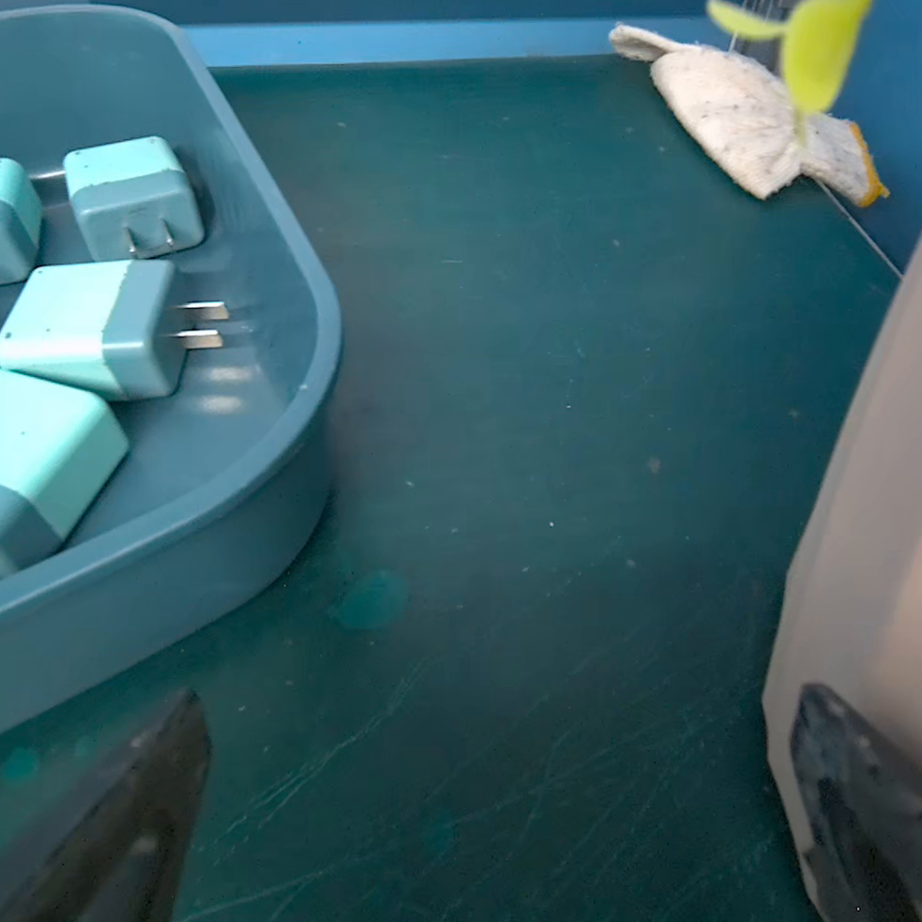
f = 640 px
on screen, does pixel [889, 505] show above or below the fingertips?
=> Above.
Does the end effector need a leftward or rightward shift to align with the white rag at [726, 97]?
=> Right.
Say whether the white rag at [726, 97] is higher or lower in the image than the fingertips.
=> Higher.
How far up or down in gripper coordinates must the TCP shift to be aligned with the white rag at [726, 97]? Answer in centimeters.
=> Up: 6.0 centimeters.
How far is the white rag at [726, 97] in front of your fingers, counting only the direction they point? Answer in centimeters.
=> 32.0 centimeters.
